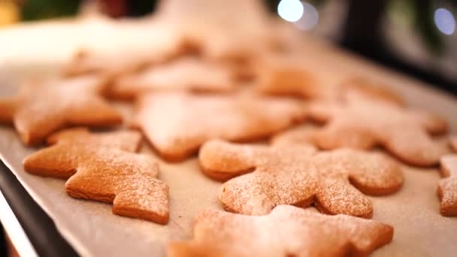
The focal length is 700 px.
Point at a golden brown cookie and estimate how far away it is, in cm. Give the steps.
Location: (298, 177)
Endpoints: (203, 170), (401, 183)
Apparent size = √((401 - 203)² + (183 - 170)²) = 198 px
Real size ≈ 7.0 cm
Distance from the camera = focal length × real size / apparent size = 700 × 7.0 / 198 = 24.7 cm
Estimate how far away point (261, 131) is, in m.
0.276
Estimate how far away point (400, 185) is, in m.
0.250
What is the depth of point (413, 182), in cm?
25.7
